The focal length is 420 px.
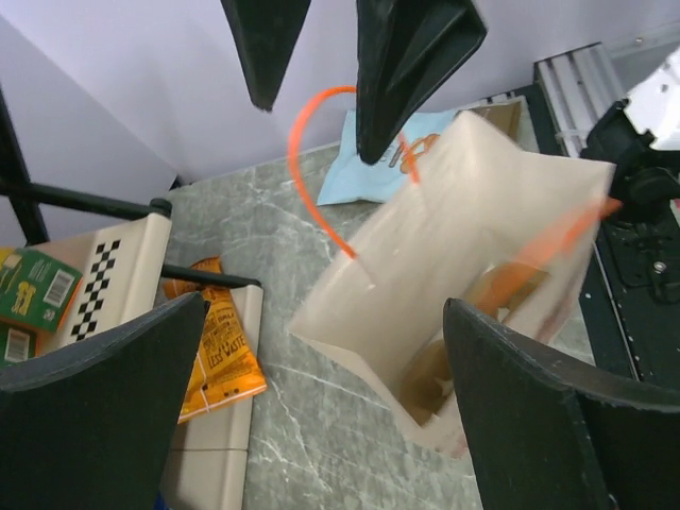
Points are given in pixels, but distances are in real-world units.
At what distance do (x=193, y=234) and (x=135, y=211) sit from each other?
0.31 meters

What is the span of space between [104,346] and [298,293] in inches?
20.97

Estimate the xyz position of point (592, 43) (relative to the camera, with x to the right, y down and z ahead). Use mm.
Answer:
(381, -323, 618)

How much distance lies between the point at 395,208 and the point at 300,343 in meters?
0.33

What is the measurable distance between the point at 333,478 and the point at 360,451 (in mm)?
46

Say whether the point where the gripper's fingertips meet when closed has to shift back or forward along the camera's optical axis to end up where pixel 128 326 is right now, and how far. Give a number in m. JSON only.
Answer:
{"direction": "back", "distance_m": 0.041}

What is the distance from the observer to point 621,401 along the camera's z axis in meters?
0.06

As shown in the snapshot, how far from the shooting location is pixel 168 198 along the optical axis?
859mm

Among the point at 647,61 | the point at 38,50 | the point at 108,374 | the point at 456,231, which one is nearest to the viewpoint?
the point at 108,374

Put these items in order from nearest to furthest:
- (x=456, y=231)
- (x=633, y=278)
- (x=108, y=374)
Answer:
(x=108, y=374) → (x=456, y=231) → (x=633, y=278)

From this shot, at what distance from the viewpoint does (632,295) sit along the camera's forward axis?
1.479ft

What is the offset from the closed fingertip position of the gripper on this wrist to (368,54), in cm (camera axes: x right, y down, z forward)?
(1.8, -10.0, 1.8)

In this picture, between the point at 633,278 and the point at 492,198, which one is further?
the point at 633,278

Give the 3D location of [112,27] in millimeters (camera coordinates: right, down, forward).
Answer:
(-333, -339, 605)

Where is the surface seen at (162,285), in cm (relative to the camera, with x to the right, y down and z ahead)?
(-27.8, 4.3, 65.2)

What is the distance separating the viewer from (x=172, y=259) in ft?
2.53

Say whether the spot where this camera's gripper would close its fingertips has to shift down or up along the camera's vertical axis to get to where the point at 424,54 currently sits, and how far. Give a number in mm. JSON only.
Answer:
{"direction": "up", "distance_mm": 107}

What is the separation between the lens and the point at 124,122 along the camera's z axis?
766 mm

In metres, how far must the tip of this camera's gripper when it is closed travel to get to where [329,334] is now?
0.17

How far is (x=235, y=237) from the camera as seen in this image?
0.73m

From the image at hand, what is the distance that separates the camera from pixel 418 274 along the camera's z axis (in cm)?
37.2

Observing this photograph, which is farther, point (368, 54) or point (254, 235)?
point (254, 235)

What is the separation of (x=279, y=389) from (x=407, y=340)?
0.22 meters

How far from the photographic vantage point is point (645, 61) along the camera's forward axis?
0.58 m

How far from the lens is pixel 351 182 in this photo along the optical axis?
2.129 feet

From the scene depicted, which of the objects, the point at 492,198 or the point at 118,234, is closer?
the point at 492,198

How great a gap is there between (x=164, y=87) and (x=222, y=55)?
12.7cm
